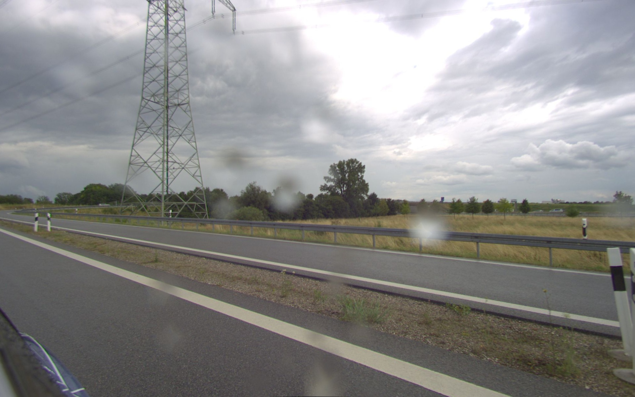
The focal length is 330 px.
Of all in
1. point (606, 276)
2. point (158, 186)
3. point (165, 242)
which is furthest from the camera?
point (158, 186)

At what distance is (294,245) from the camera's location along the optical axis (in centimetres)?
1363

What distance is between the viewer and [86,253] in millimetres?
10244

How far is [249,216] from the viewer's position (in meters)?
74.0

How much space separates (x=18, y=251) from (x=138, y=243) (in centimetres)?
356

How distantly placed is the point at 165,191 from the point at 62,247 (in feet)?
138

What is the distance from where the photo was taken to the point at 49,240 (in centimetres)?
1504

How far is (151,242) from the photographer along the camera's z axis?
1392 cm

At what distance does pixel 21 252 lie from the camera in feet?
35.2

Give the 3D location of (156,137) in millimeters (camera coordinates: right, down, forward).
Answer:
(-25071, -9326, 53144)

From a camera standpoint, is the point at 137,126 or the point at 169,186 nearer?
the point at 137,126

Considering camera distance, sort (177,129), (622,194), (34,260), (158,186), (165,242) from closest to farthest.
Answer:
(34,260)
(165,242)
(158,186)
(177,129)
(622,194)

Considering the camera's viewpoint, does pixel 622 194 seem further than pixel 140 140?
Yes

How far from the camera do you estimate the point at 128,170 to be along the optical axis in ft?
180

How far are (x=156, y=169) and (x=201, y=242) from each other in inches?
1704

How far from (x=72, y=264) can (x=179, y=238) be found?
7.79 m

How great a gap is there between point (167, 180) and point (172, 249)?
56.4 m

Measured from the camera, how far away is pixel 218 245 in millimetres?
13079

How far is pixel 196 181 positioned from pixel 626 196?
82463mm

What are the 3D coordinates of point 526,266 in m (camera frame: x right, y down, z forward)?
(5.89, 1.84, 9.08)

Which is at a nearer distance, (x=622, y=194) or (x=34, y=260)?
(x=34, y=260)

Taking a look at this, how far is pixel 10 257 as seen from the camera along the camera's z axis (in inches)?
382

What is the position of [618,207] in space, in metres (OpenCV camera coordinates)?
(60.38, 1.97, 65.06)
